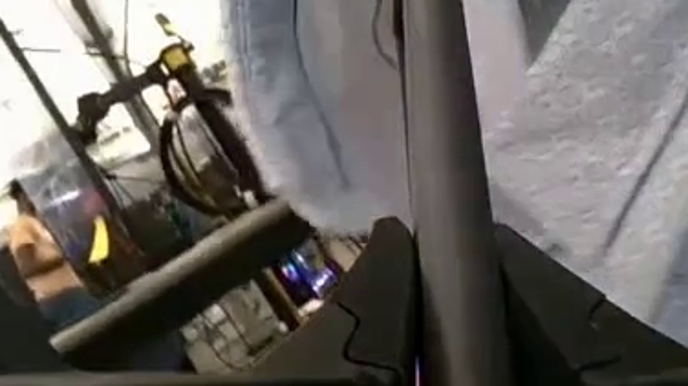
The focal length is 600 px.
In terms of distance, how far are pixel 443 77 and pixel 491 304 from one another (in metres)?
0.040

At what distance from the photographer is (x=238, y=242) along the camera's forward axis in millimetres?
824

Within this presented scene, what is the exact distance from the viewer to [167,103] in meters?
1.250

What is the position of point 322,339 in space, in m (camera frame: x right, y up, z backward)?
(-0.002, -0.016, -0.065)

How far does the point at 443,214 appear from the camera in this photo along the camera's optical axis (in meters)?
0.088

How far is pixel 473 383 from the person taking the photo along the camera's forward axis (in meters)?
0.075

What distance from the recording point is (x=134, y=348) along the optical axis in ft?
2.628

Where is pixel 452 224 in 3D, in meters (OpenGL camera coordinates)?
(0.016, -0.004, -0.087)

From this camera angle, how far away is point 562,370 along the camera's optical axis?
0.208 ft

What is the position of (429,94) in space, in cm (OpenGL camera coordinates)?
(1.5, 1.7, -9.9)

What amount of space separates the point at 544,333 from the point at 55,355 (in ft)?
1.595

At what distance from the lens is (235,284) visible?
2.721 feet

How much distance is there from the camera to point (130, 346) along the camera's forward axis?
79.9 cm

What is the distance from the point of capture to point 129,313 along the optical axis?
0.793 metres
